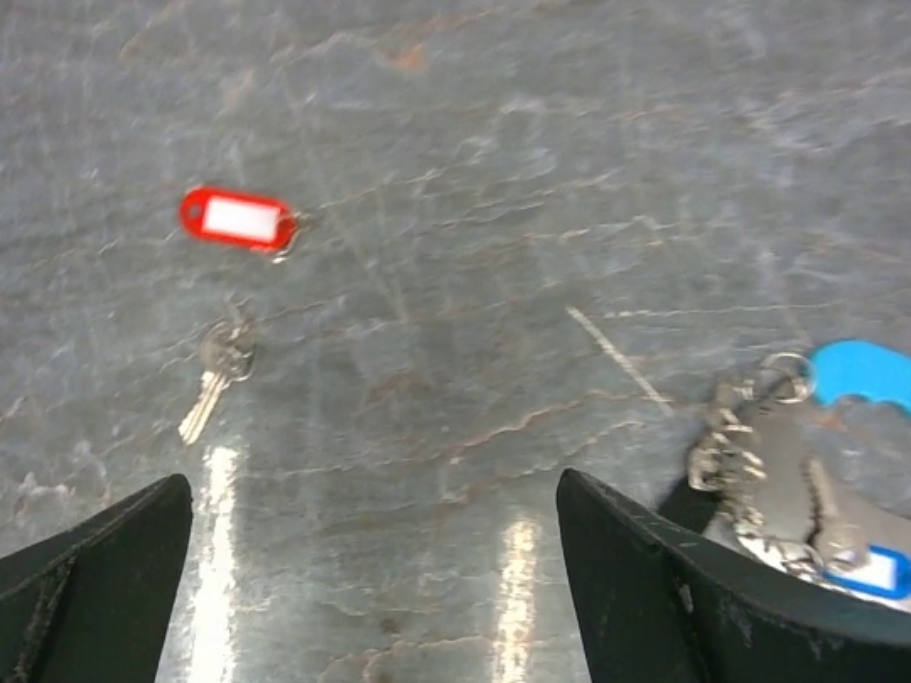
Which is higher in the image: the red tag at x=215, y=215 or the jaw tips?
the red tag at x=215, y=215
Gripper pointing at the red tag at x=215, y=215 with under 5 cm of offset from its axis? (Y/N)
N
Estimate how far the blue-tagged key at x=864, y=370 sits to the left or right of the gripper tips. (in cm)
22.9 to the right
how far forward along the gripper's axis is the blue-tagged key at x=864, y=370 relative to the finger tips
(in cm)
12.8
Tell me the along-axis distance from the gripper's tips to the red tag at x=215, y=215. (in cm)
16.2
